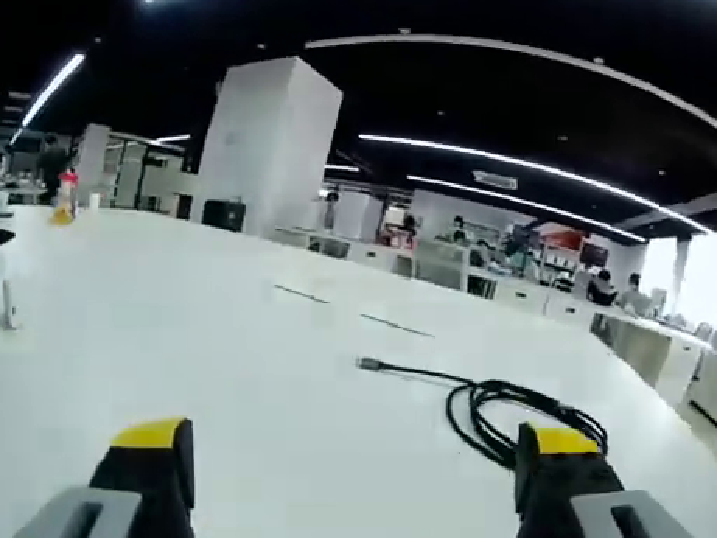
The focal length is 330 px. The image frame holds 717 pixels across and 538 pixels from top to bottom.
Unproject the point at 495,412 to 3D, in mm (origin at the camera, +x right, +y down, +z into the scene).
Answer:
(136, 141, 281)

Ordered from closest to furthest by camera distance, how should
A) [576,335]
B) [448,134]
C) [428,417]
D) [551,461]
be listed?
[551,461] → [428,417] → [576,335] → [448,134]

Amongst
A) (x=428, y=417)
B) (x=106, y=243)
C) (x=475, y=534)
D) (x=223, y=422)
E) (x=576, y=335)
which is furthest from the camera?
(x=576, y=335)

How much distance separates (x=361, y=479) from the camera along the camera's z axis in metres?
0.169

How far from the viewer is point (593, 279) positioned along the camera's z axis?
2812 mm

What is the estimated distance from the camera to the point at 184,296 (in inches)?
16.78

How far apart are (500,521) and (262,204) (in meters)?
3.391

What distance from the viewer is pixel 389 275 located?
3.732 ft

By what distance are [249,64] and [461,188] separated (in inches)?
163.41

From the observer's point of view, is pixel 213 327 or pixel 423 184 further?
pixel 423 184

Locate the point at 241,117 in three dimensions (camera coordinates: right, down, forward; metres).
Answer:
(-1.327, -1.760, 3.313)

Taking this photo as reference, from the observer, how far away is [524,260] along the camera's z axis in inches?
217.98

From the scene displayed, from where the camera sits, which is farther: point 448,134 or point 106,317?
point 448,134

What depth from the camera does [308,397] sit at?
25.6 centimetres

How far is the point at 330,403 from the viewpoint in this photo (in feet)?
0.830

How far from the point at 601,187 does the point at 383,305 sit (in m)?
5.592

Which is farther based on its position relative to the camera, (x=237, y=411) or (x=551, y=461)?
(x=237, y=411)

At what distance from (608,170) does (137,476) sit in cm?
556.4

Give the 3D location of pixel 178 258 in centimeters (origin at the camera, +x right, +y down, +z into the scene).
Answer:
(-40.6, -2.7, 65.9)

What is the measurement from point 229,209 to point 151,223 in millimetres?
1927

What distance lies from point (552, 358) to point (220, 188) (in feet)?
11.948

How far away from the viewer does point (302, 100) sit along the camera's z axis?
338.1cm

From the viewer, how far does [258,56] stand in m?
3.253
